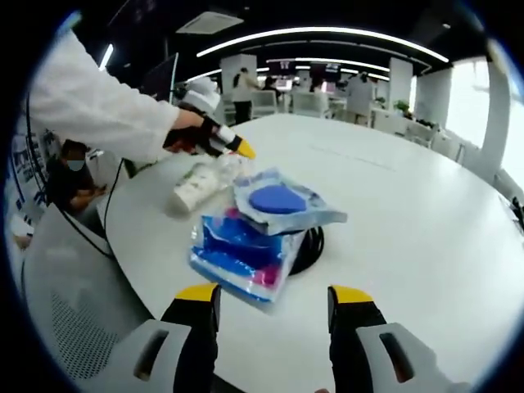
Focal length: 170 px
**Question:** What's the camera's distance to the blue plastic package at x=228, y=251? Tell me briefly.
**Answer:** Maybe 20.1 cm.

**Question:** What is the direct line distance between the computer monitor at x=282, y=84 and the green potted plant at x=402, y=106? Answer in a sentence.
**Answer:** It's about 248.3 cm.

